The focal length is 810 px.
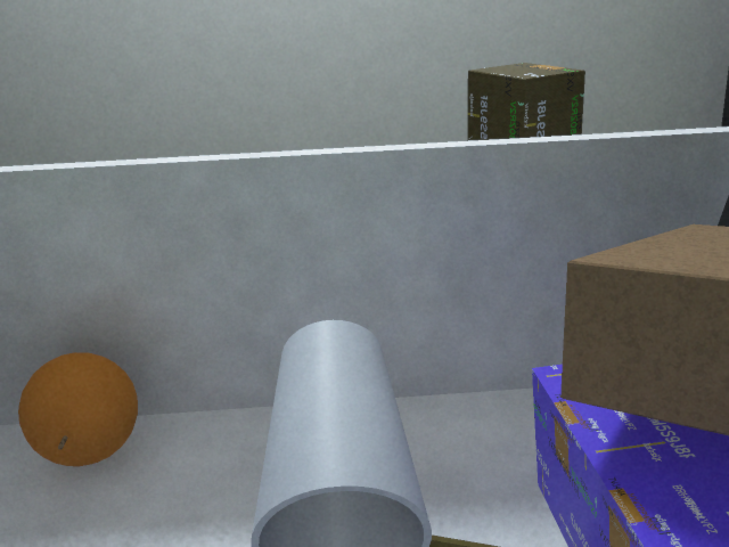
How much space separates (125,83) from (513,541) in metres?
2.640

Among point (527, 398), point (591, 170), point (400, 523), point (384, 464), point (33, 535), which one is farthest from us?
point (527, 398)

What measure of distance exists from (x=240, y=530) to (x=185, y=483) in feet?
0.185

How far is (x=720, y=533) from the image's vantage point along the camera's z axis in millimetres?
252

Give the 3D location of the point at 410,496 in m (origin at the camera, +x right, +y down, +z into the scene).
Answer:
(0.017, 0.084, 0.307)

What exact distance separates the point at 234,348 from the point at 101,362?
8.4 centimetres

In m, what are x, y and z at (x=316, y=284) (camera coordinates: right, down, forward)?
(-0.030, 0.007, 0.508)

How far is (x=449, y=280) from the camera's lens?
0.513 metres

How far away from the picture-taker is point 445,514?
428 millimetres

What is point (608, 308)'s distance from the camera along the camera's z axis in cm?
28.2

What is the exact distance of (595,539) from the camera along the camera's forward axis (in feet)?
1.001

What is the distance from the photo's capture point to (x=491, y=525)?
41.8 centimetres

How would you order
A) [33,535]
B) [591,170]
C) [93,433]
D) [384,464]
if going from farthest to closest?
[591,170], [93,433], [33,535], [384,464]

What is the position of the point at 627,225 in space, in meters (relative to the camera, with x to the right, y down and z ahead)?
(0.164, -0.030, 0.507)

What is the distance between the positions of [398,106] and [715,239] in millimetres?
2473

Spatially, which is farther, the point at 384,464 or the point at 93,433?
the point at 93,433

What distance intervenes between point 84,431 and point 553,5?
8.134 ft

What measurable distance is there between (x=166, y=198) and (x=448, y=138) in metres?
2.378

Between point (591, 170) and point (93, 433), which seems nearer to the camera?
point (93, 433)

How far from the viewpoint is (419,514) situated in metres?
0.310

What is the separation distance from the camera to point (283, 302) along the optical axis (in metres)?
0.511

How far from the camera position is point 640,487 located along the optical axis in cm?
28.0
